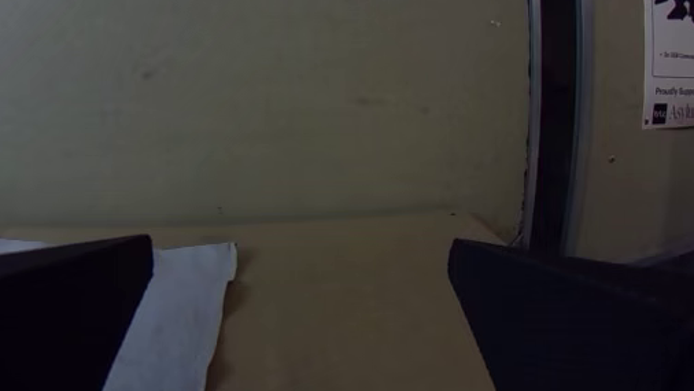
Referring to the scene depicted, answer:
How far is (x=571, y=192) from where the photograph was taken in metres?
0.643

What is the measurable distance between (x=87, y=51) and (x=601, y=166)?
72.8cm

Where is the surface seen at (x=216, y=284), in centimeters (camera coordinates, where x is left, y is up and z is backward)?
(11.6, -8.3, -41.1)

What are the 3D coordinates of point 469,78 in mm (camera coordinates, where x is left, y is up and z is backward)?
(-159, 145, -578)

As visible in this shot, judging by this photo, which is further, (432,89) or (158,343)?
(432,89)

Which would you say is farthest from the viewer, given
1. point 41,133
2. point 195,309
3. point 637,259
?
point 637,259

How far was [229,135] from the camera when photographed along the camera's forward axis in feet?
1.786

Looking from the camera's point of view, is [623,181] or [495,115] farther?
[623,181]

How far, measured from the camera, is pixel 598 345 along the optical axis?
0.199 feet

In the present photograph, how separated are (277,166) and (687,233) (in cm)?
77.0

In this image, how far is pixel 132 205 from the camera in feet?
1.789

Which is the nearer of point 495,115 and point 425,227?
point 425,227

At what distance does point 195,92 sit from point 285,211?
182 millimetres

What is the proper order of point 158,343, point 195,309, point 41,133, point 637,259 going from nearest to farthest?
1. point 158,343
2. point 195,309
3. point 41,133
4. point 637,259

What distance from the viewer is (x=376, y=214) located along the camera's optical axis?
603 millimetres

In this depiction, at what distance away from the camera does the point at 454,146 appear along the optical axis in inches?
23.56

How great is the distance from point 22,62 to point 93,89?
0.110 m

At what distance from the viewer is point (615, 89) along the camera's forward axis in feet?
2.006

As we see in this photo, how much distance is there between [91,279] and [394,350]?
27.9 cm

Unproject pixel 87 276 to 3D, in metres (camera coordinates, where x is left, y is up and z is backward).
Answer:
(0.047, -0.016, -0.076)

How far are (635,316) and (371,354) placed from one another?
0.286m

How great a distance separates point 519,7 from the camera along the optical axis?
564 millimetres

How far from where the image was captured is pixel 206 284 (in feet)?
1.349
